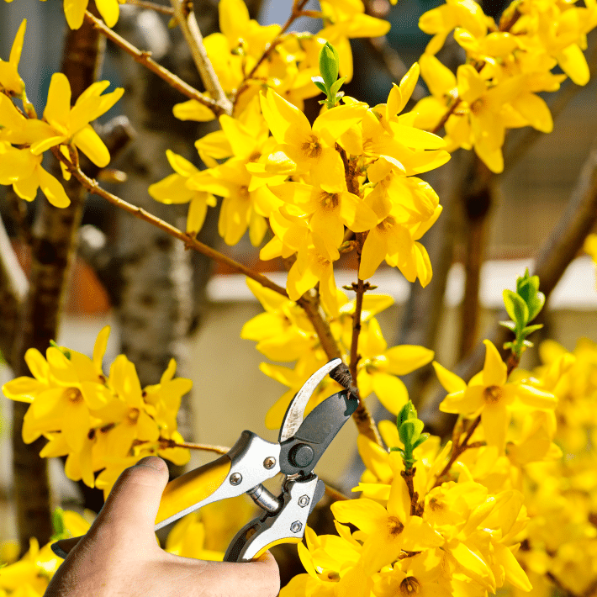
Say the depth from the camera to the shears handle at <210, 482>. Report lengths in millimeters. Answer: That's 497 millimeters.
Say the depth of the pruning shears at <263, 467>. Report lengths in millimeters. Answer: That's 508 millimeters.
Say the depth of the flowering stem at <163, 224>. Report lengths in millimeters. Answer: That's 536 millimeters.
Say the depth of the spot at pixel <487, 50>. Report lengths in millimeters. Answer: That's 560 millimeters.
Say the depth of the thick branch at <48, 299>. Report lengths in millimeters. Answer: That's 716 millimeters.
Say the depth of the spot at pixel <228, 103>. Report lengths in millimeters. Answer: That's 567 millimeters.
